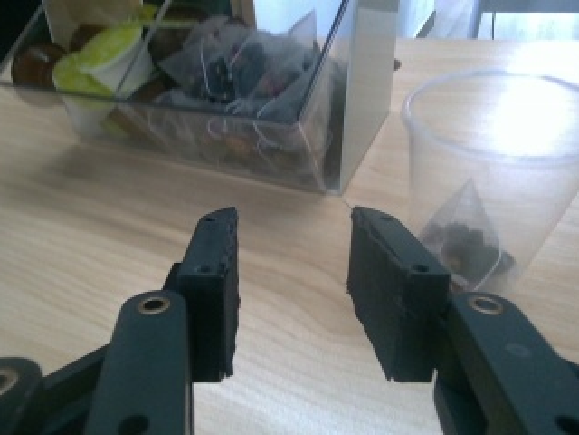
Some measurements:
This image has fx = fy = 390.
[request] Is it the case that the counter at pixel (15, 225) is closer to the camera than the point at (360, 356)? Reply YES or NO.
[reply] NO
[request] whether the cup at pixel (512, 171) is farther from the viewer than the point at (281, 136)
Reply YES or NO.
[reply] NO
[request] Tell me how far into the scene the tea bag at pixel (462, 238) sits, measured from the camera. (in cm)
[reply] approximately 16.6 centimetres
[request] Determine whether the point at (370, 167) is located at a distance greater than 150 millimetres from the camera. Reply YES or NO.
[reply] YES
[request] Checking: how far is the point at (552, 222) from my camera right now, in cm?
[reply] approximately 15.3 centimetres
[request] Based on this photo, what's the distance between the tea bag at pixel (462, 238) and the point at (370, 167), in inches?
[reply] approximately 5.1 inches
